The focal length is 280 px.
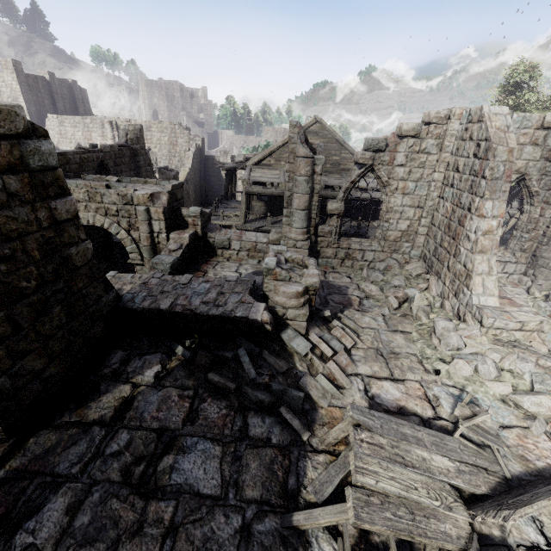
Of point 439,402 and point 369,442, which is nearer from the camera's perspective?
point 369,442

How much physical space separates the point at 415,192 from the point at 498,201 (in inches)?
123

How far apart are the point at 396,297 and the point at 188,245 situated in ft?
26.0

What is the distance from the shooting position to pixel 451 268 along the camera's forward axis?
879 cm

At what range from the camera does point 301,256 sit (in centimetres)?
761

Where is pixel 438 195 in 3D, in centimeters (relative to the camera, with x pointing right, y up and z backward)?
(599, 296, -1012)

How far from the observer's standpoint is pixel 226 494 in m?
4.07

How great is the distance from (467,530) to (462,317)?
5632mm

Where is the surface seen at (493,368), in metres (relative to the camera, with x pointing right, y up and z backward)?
(4.92, -2.10, -6.21)

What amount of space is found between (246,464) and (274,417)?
0.97m

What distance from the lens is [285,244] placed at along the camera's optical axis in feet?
36.0

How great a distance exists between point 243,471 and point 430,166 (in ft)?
35.8

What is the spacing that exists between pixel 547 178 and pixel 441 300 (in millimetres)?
5973

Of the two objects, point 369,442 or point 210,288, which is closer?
point 369,442

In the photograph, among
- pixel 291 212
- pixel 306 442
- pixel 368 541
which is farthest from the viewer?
pixel 291 212

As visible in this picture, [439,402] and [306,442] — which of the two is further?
[439,402]

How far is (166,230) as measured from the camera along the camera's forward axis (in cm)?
1087

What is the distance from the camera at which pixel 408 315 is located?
880cm

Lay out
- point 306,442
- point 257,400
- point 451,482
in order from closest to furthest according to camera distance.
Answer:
point 451,482
point 306,442
point 257,400

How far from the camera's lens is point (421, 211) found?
10.7 m

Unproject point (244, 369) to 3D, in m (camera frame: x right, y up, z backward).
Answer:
(-0.67, -2.02, -5.90)

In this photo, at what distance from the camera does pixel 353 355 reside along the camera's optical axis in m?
6.96

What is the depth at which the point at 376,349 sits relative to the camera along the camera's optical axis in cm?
720
